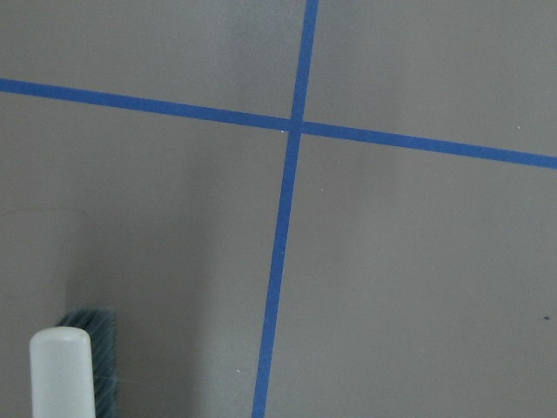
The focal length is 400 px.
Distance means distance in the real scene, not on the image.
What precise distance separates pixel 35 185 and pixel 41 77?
0.083 meters

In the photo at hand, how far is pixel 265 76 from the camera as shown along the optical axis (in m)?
0.322

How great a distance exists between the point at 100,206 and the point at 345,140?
0.200m

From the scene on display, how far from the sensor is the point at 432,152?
0.331 metres

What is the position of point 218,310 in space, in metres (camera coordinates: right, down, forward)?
(-0.048, 0.081, 0.318)

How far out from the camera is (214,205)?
0.318m

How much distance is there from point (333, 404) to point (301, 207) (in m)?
0.160

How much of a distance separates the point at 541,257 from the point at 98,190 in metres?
0.365

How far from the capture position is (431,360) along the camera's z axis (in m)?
0.328

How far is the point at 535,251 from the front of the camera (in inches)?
13.21

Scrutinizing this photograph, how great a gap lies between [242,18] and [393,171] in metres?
0.173

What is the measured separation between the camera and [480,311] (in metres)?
0.332

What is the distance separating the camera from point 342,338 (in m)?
0.324

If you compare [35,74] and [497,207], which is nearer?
[35,74]

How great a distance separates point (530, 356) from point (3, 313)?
42.4 cm

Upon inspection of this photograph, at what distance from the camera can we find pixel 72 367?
25.5 cm

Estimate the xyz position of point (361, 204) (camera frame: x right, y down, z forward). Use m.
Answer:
(0.066, -0.003, 0.326)

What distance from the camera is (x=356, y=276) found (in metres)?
0.325

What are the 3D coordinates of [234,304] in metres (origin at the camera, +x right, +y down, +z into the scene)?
(-0.036, 0.076, 0.318)

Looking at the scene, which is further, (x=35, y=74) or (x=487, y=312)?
(x=487, y=312)
